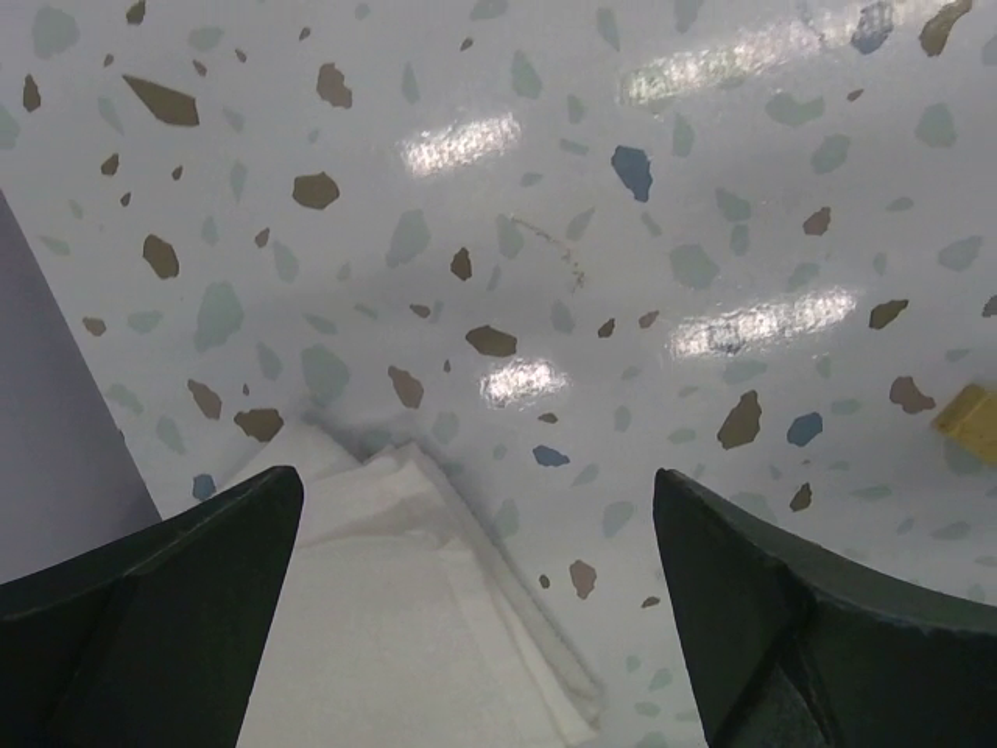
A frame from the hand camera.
Say whether the arm needs to shift left or right to align with the white folded cloth near column 390, row 608. -> left
how far do the fingers have to go forward to get to the white folded cloth near column 390, row 608 -> approx. 2 centimeters
